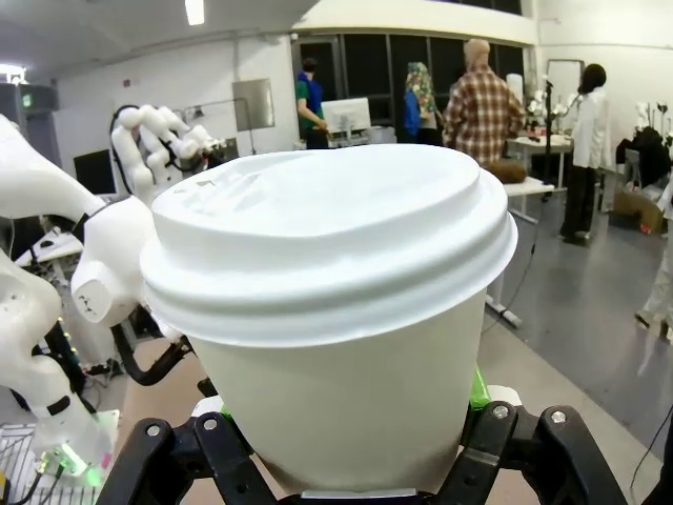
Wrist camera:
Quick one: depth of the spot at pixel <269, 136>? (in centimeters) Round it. 547 cm.
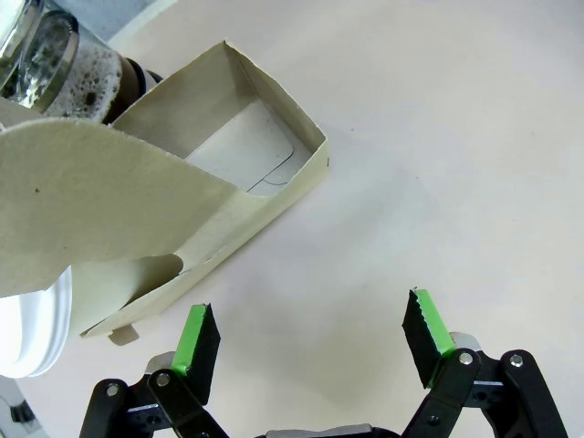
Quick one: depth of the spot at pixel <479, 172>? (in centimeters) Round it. 22 cm.
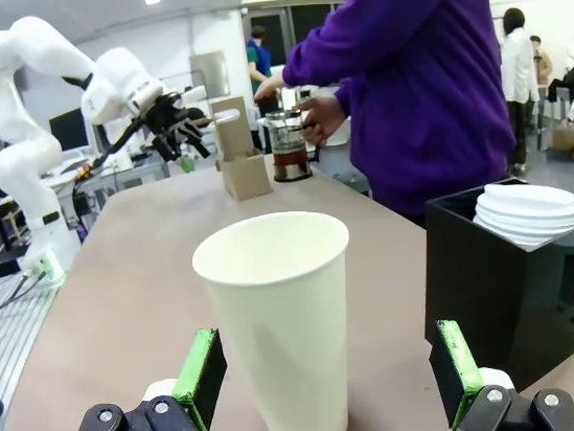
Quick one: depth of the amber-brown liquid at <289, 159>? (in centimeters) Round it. 93 cm.
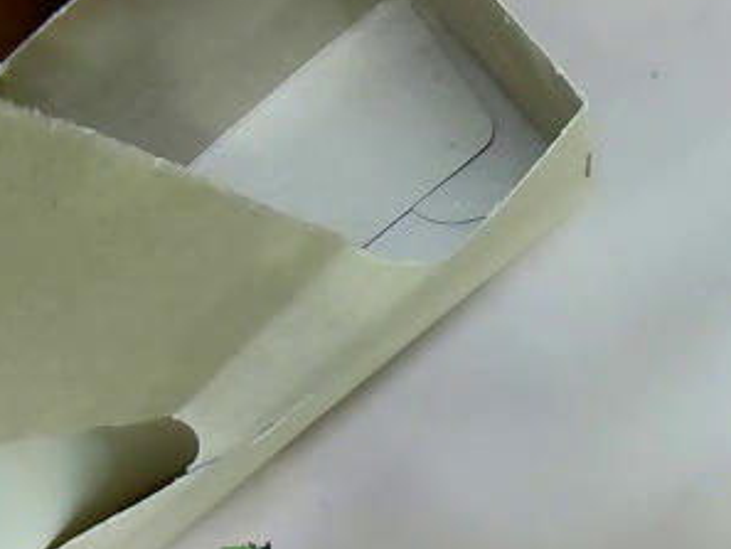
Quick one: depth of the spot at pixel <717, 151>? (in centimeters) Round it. 23 cm.
